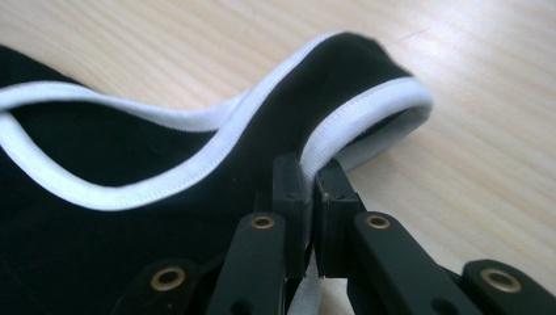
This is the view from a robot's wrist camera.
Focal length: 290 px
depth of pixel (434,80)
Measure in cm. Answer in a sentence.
The z-distance from the camera to pixel (434,80) is 15.6 cm.
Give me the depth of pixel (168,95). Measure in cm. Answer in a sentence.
Seen from the camera, pixel (168,95) lies at a depth of 15.5 cm.
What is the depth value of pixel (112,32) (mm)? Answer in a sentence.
From the viewpoint of this photo, pixel (112,32) is 178 mm away.
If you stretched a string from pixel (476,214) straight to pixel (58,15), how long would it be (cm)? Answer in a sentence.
A string stretched from pixel (476,214) to pixel (58,15) would measure 26.6 cm.
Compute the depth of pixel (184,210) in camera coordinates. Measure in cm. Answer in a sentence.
The estimated depth of pixel (184,210) from the camera is 10.4 cm.
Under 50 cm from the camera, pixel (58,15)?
Yep.
